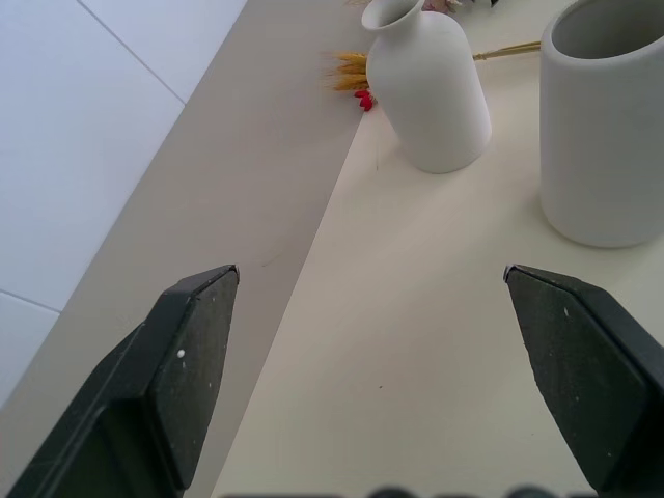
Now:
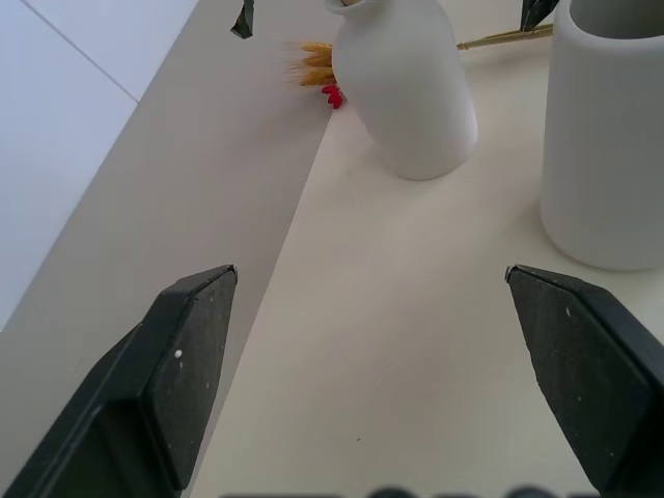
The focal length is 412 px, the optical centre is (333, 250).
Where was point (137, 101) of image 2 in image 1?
[184, 102]
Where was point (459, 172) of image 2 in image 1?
[473, 167]
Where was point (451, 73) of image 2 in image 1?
[467, 81]
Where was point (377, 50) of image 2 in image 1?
[404, 62]
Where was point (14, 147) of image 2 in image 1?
[79, 142]
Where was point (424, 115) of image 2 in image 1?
[443, 117]
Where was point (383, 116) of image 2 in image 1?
[408, 117]
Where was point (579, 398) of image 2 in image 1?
on the gripper
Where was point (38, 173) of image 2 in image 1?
[98, 166]
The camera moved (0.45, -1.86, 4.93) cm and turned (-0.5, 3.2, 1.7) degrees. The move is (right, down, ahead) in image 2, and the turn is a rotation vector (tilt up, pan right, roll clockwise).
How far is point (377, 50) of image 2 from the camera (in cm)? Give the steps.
In image 1: (404, 62)
Lens distortion: small
With the camera's turn undone = (404, 62) rotated by (0.5, -3.2, -1.7) degrees = (375, 57)
Parallax in y = 57 − 50 = 7 px, too small to triangulate
Estimated depth ≈ 22.5 cm
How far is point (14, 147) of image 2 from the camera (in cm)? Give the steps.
In image 1: (79, 142)
Lens distortion: too large to triangulate
Estimated depth ≈ 54.1 cm
